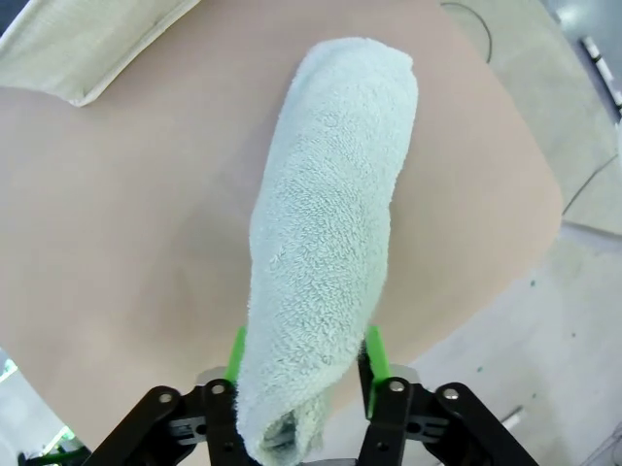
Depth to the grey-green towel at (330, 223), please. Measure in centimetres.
The grey-green towel at (330, 223) sits about 12.2 cm away.

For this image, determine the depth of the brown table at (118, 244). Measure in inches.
10.9 in.

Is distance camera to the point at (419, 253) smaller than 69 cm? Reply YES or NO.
YES.

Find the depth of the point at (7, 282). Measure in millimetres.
Approximately 284 mm.

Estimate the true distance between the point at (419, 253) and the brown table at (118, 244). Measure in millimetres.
My estimate is 258 mm.

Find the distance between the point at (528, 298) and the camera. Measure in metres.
It's about 1.259 m away.

